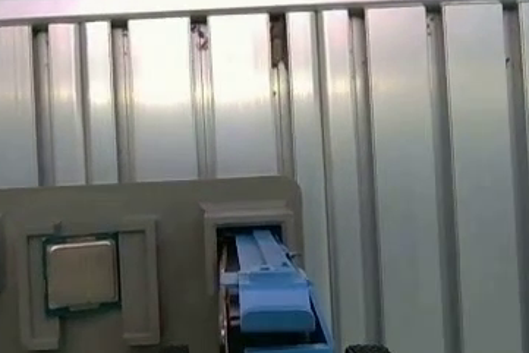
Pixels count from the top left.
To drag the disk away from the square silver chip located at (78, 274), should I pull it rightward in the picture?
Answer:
yes
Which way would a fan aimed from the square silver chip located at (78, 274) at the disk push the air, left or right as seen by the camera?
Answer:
right
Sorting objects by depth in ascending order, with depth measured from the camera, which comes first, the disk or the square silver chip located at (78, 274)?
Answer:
the disk
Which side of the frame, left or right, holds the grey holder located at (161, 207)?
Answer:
left
